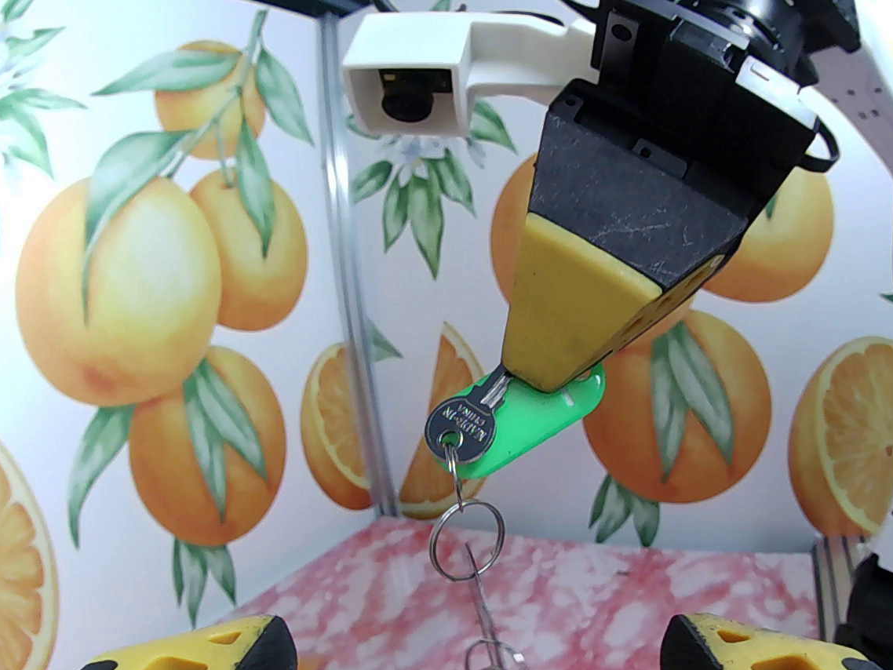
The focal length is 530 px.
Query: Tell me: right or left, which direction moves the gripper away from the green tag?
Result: Left
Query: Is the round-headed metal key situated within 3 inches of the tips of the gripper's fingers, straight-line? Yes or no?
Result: Yes
